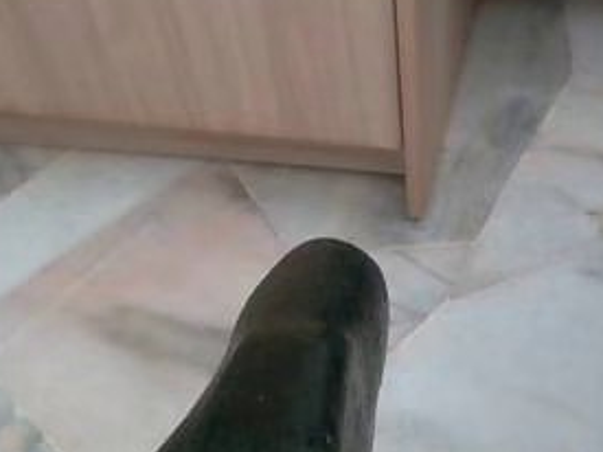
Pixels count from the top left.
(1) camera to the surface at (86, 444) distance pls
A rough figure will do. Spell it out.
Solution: Seven hundred forty-three millimetres.
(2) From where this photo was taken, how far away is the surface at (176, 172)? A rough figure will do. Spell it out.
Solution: Nine hundred forty-nine millimetres.
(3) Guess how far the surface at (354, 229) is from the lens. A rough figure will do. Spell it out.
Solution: Eight hundred sixty-nine millimetres.
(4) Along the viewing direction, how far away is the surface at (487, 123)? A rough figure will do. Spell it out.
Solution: Nine hundred fifty-four millimetres.
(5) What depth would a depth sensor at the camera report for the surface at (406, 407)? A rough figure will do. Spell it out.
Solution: Seven hundred twenty-five millimetres.
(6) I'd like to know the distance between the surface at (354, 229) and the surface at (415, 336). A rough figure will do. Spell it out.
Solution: One hundred forty-one millimetres.
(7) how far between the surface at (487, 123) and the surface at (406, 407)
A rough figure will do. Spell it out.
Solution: Three hundred sixty-three millimetres.
